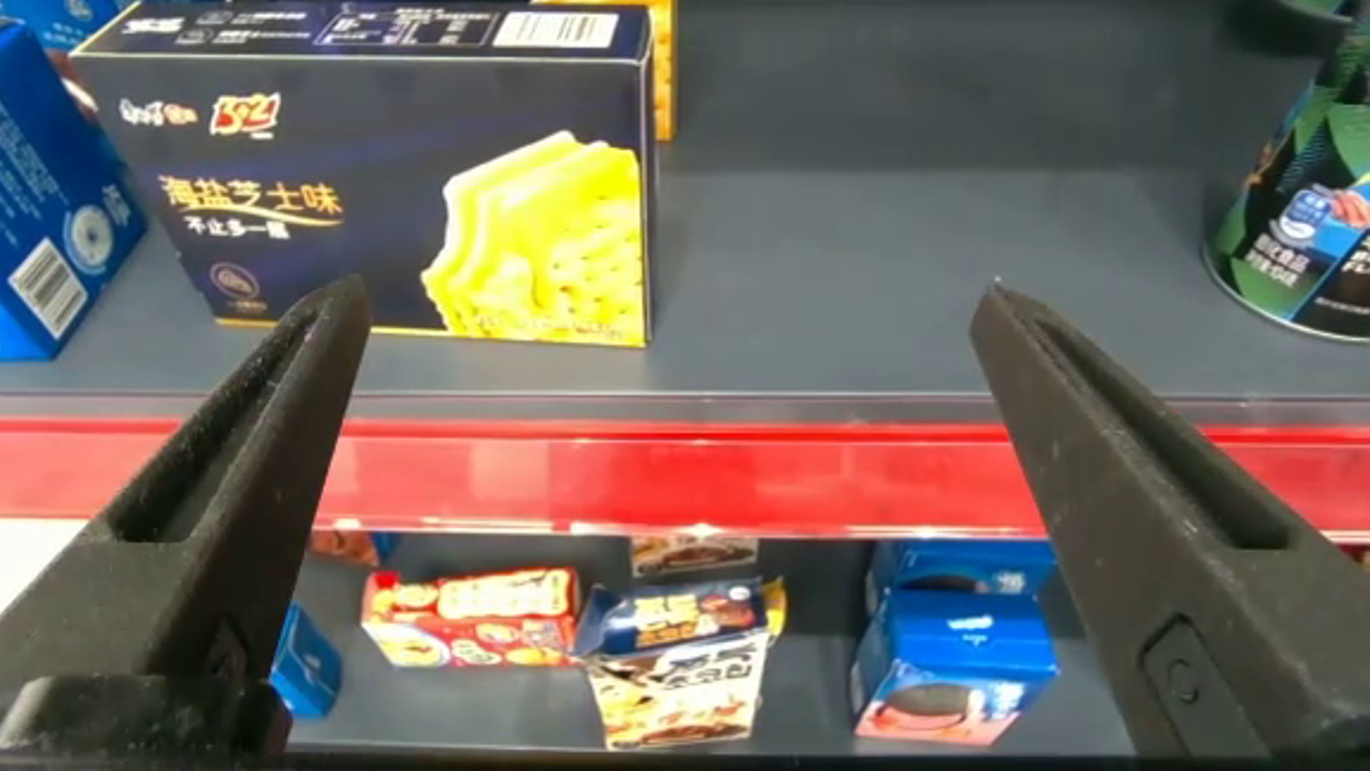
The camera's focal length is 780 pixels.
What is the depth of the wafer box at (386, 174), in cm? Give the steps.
True size ≈ 15.8 cm
Endpoints: (134, 174), (652, 174)
Size in the image = 652 - 134 = 518 px
Distance = focal length * true size / size in the image = 780 * 15.8 / 518 = 23.8 cm
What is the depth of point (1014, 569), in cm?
51.3
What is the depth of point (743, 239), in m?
0.304
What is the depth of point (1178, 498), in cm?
8.2
